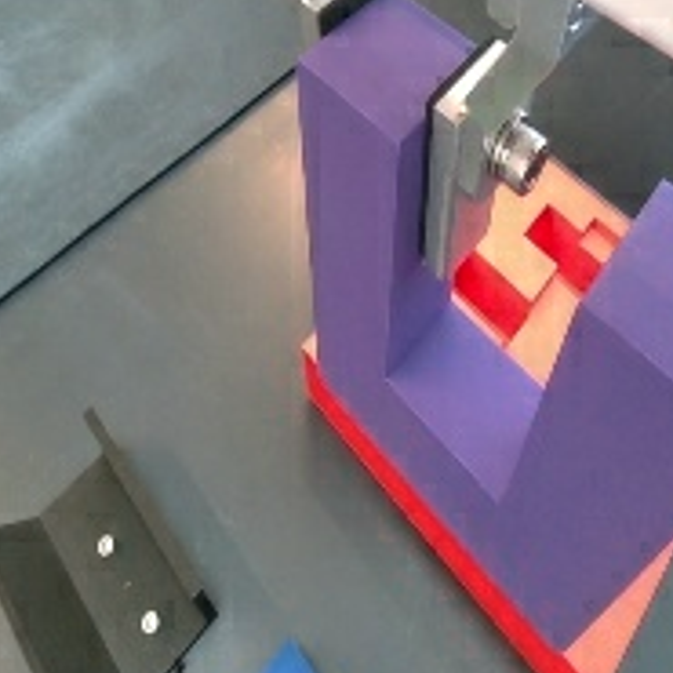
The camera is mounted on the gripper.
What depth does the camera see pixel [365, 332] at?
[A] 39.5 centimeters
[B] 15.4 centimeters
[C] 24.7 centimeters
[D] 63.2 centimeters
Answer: [B] 15.4 centimeters
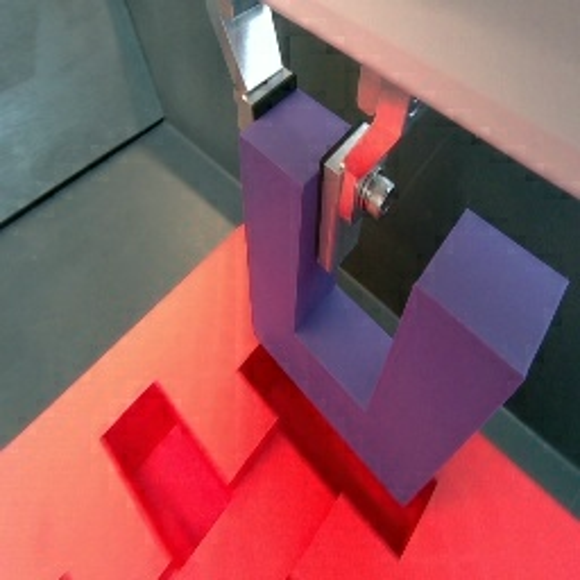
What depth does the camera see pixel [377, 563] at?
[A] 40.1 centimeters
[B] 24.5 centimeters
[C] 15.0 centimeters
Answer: [C] 15.0 centimeters
